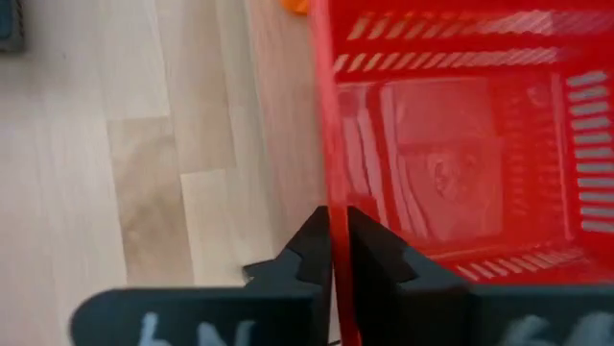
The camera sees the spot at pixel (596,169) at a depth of 25.0 cm.
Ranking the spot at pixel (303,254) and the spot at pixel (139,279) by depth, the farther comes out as the spot at pixel (139,279).
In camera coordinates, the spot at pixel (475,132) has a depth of 24.8 cm.
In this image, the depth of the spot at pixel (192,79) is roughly 26.4 cm.
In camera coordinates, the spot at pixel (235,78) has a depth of 27.7 cm.
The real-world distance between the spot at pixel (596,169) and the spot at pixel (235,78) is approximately 31.1 cm.
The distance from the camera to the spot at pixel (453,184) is 24.4 cm.
